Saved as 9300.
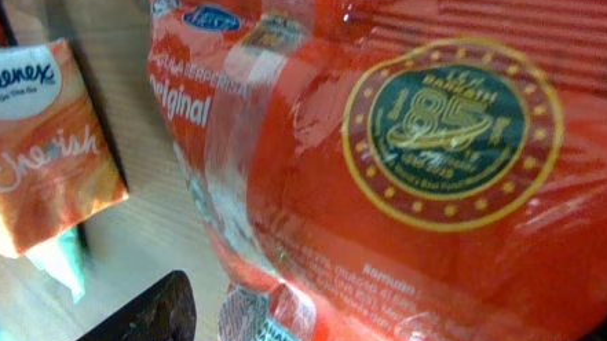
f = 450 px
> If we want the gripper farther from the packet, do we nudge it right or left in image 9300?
Right
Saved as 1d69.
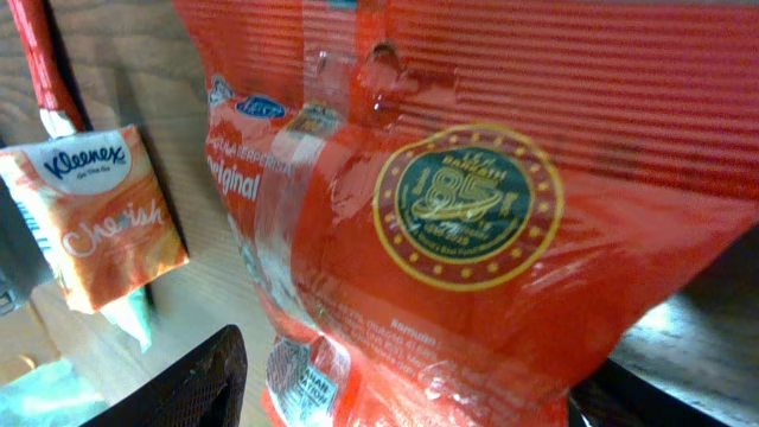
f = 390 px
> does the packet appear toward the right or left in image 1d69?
Left
